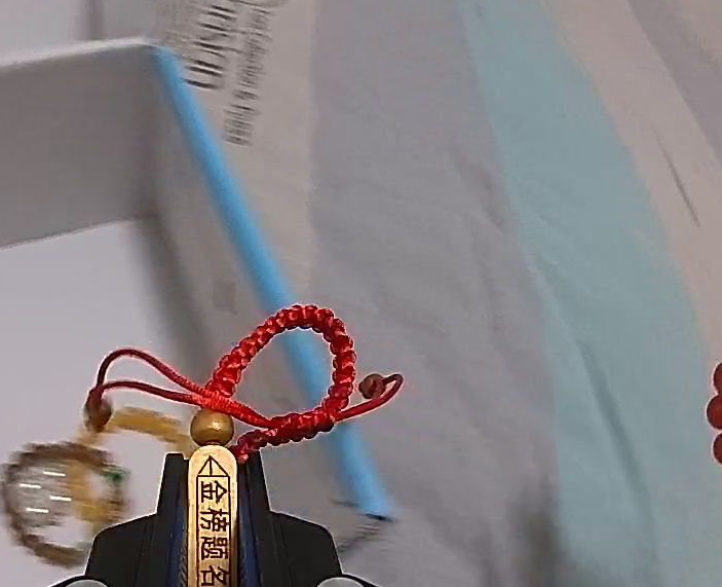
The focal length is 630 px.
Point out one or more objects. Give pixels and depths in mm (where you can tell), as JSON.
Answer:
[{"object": "gold inscribed bar", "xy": [215, 537], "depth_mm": 97}, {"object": "yellow-and-clear bead bracelet", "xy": [61, 492]}, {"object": "striped bedsheet", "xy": [573, 166], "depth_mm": 494}]

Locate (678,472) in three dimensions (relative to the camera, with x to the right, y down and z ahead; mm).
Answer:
(201, 103, 345)

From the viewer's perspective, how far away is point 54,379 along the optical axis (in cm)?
27.8

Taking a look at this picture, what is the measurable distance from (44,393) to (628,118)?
0.57 meters

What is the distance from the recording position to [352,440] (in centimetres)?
17.8

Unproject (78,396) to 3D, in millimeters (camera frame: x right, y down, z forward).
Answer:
(-133, 49, 277)

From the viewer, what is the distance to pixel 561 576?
11.42 inches

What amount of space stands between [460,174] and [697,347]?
0.696 ft

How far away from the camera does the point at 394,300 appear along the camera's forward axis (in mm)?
358

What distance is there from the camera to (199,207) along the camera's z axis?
0.25 metres

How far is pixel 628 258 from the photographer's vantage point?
0.44 meters

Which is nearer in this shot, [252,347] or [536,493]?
[252,347]

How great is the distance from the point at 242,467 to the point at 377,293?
0.829 feet

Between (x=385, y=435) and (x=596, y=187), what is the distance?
29.4 centimetres

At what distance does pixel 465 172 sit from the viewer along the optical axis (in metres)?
0.45

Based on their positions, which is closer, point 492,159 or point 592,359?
point 592,359

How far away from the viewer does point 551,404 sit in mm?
346

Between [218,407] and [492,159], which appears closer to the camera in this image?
[218,407]
